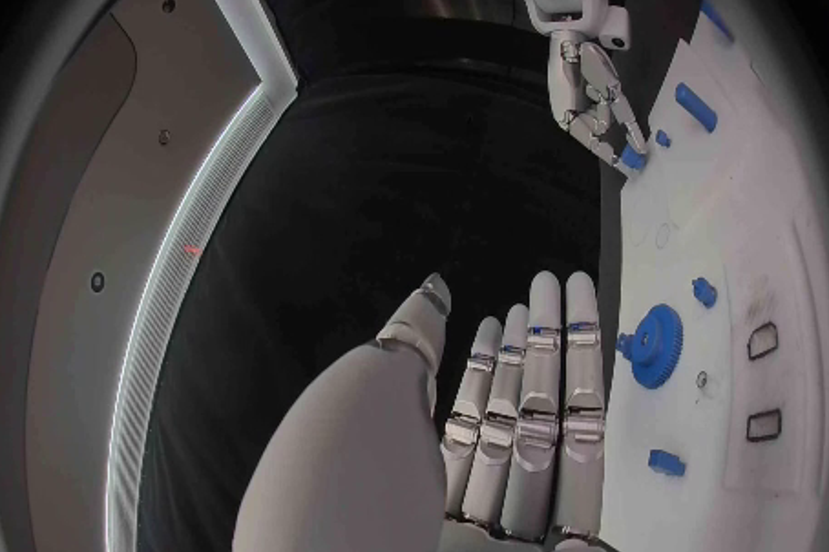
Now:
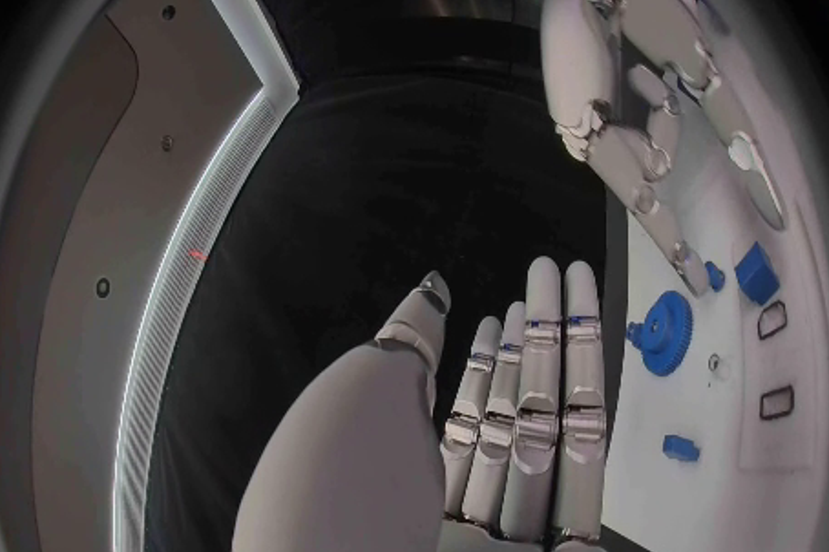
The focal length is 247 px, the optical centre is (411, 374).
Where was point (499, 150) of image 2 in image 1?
[497, 155]
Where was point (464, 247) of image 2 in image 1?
[460, 251]
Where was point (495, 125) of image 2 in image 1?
[493, 129]
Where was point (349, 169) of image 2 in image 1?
[346, 168]
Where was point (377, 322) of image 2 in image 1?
[375, 322]
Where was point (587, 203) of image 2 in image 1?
[583, 210]
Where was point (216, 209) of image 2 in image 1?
[212, 204]
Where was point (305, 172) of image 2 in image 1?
[302, 170]
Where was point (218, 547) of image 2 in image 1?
[210, 545]
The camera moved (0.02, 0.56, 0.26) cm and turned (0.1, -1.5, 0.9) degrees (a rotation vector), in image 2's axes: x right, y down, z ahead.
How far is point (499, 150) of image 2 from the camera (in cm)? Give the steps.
Same point in image 1: (497, 155)
Lens distortion: too large to triangulate
Estimated depth ≈ 62.3 cm
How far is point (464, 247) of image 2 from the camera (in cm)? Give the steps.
Same point in image 1: (460, 251)
Lens distortion: too large to triangulate
Estimated depth ≈ 57.8 cm
